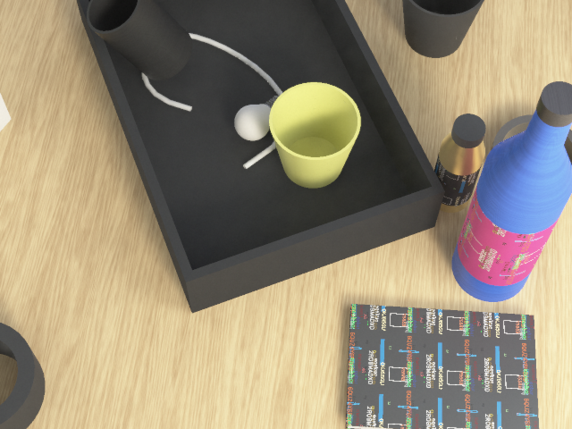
Prompt: How far away from the viewer does the bottle near (517, 202) sit? A rough figure will do.
Response: About 86 cm from the camera.

Prompt: Find which of the point at (543, 91) and the point at (536, 296) lies farther from the camera.
Response: Farther: the point at (536, 296)

Prompt: Checking: how far is the bulb near (254, 120) from my camera right now? A rough figure will do.
Response: Its depth is about 108 cm.

Prompt: How far off is the point at (235, 220) from whoever took this picture? A rough figure will do.
Response: 107 cm from the camera.

